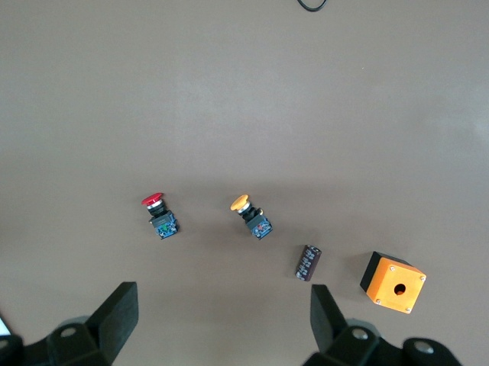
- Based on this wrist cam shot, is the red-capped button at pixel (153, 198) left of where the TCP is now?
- yep
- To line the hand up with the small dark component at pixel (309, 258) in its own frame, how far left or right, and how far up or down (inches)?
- 5.1 inches to the right, then 4.8 inches down
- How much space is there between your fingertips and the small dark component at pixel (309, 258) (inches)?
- about 16.0 inches
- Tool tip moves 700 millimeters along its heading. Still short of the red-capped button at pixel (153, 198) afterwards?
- nope
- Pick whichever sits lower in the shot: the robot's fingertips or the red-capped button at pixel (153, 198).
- the robot's fingertips
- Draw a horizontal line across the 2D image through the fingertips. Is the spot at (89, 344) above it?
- nope
